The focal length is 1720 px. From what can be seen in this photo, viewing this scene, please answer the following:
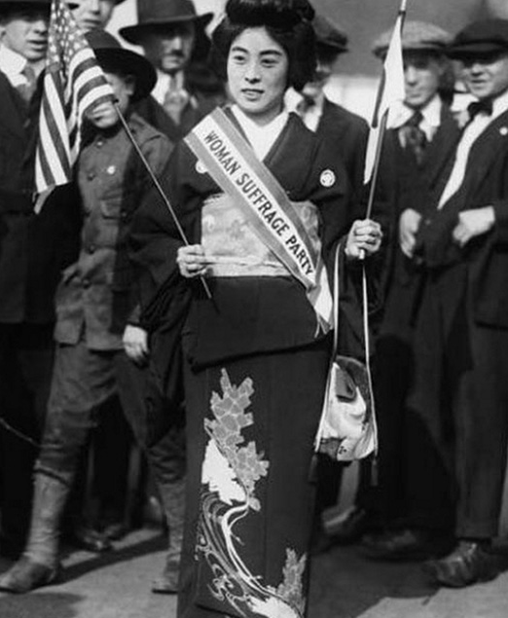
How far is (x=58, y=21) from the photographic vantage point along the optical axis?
6001 millimetres

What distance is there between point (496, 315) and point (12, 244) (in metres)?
1.91

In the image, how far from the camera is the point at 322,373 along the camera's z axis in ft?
18.4

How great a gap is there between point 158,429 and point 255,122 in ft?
3.75

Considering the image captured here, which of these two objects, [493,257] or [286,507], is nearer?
[286,507]

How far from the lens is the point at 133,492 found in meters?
7.94

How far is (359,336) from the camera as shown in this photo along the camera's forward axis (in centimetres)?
568

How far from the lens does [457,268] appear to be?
272 inches

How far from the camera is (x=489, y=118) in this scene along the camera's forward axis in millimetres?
6978

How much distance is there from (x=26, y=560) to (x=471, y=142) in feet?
7.98

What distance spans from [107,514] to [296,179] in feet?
8.38

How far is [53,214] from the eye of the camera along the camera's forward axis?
671 cm

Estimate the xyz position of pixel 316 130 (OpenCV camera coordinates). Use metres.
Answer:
(0.26, -0.74, 7.20)

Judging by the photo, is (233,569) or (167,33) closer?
(233,569)

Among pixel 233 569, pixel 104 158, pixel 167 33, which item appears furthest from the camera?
pixel 167 33

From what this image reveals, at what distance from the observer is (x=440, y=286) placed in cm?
700

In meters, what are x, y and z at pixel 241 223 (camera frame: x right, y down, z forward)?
(-0.04, -0.27, 5.49)

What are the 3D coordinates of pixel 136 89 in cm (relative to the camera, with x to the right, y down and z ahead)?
(-46, -87, 680)

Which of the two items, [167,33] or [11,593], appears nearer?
[11,593]

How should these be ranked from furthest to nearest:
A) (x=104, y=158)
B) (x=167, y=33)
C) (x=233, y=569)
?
(x=167, y=33) → (x=104, y=158) → (x=233, y=569)

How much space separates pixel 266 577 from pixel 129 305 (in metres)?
1.47

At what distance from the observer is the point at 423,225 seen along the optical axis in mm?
7017

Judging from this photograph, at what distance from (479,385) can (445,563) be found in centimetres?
72
